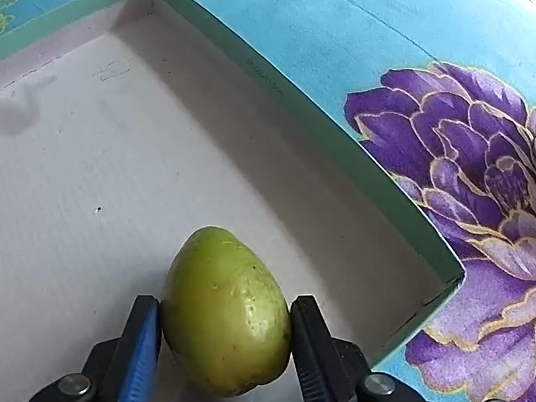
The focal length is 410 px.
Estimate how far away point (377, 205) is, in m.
0.14
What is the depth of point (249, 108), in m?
0.19
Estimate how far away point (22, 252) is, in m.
0.16
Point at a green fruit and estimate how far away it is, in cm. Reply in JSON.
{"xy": [224, 305], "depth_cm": 10.8}
